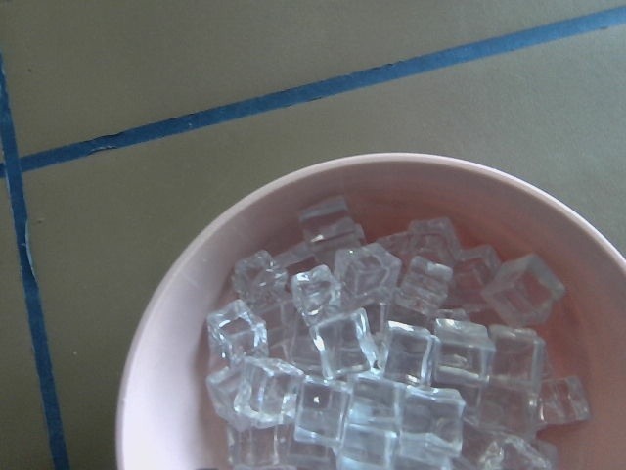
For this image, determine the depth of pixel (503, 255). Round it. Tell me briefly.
Approximately 21 cm.

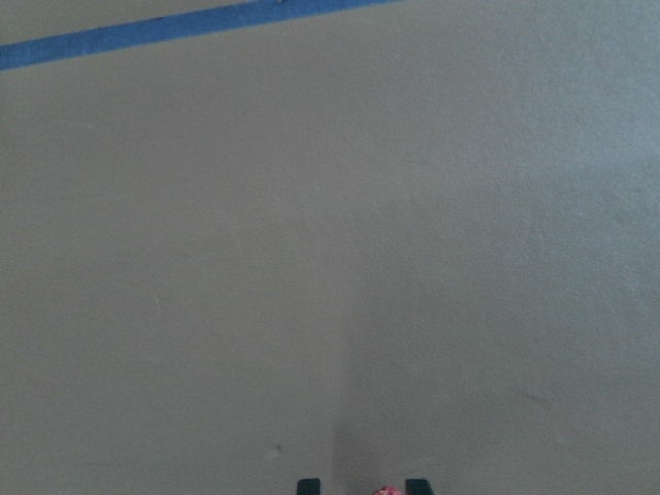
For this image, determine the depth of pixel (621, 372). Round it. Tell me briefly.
Approximately 17 cm.

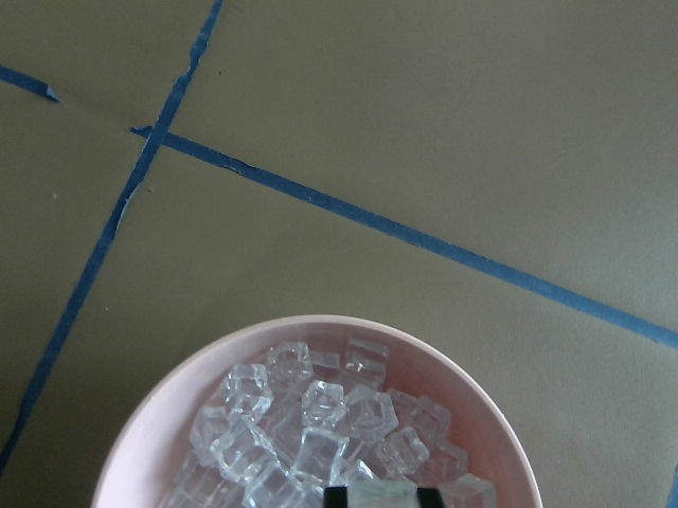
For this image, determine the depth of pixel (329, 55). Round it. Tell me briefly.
Approximately 35 cm.

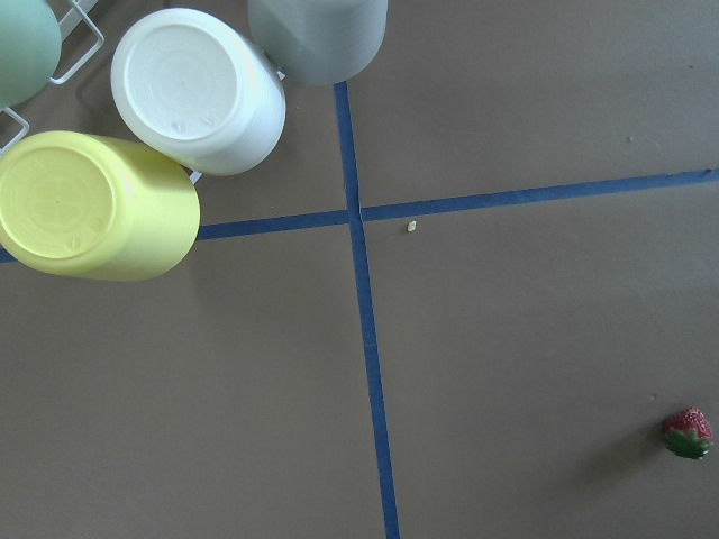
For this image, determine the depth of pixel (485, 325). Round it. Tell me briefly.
Approximately 38 cm.

